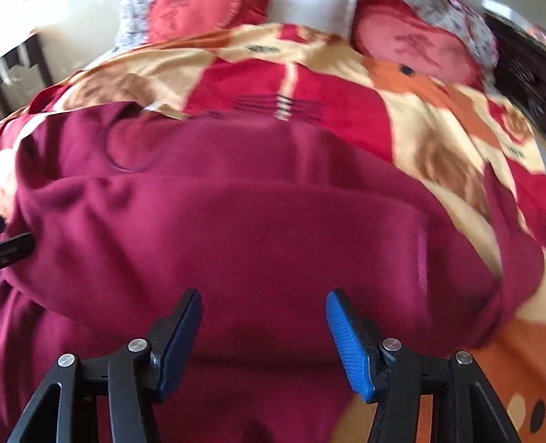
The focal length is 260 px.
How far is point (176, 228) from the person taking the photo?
152 millimetres

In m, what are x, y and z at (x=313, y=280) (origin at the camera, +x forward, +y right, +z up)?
(0.131, 0.021, -0.031)

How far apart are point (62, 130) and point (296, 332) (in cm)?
30.4

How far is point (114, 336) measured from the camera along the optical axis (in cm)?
12.8

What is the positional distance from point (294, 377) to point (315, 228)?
0.08 m

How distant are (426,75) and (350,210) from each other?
23.24 inches

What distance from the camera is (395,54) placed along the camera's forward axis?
50.4 cm

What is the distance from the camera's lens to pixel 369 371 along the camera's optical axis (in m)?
0.06

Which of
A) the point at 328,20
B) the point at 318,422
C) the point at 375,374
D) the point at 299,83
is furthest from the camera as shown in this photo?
the point at 328,20

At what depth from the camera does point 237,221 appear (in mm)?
148

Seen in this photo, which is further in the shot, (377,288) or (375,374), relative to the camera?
(377,288)

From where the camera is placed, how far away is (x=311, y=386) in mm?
112

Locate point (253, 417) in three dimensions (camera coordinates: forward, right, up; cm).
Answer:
(10.7, -0.9, -10.3)

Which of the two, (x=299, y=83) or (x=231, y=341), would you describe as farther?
(x=299, y=83)

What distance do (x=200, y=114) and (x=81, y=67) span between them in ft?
5.32

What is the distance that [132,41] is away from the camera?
660 mm

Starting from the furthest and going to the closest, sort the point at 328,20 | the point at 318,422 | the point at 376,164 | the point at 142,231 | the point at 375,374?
the point at 328,20, the point at 376,164, the point at 142,231, the point at 318,422, the point at 375,374

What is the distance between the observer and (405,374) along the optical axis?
5.8 centimetres

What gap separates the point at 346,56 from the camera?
0.36 m

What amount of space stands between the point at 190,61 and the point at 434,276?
0.40 metres

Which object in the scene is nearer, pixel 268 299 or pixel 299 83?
pixel 268 299

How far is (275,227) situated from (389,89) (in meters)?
0.32

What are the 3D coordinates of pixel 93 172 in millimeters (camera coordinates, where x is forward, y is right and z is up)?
(185, -158, 45)
